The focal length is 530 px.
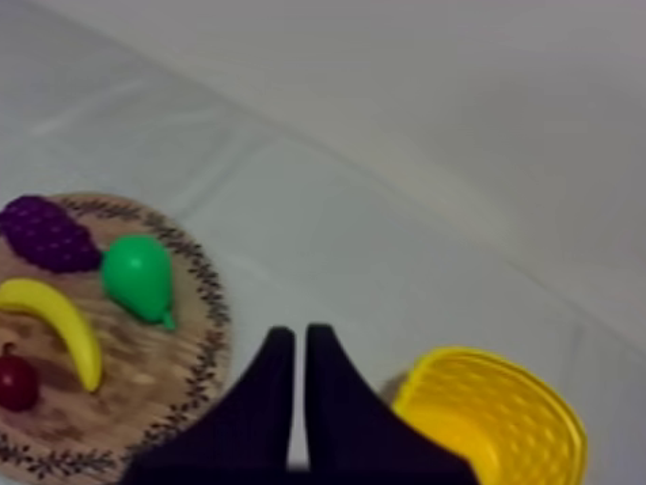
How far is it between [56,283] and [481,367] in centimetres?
40.0

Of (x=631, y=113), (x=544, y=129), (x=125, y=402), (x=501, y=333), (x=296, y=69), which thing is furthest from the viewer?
(x=296, y=69)

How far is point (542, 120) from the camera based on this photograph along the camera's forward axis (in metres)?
0.51

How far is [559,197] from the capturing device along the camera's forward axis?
1.784ft

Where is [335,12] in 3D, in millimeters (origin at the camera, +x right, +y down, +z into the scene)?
(14, -254, 545)

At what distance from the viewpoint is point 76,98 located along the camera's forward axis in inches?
23.83

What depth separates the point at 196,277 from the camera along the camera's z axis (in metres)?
0.49

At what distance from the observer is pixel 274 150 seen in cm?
62.8

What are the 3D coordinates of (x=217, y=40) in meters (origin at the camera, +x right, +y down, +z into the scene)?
(-0.133, -0.257, 0.626)

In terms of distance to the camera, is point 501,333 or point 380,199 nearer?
point 501,333

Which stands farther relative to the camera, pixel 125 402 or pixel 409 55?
pixel 409 55

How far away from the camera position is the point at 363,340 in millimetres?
513

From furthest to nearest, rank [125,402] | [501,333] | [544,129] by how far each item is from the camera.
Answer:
[501,333], [544,129], [125,402]

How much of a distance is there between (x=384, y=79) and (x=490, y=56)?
124 mm

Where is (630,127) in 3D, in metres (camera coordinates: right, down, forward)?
(0.314, -0.119, 0.464)

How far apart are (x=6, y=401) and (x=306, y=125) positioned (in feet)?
1.50

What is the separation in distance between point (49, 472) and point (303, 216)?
0.37m

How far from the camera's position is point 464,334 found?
21.42 inches

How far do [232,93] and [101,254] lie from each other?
291 millimetres

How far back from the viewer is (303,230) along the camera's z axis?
22.48 inches

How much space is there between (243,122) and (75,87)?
9.19 inches

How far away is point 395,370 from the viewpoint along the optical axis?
503 millimetres
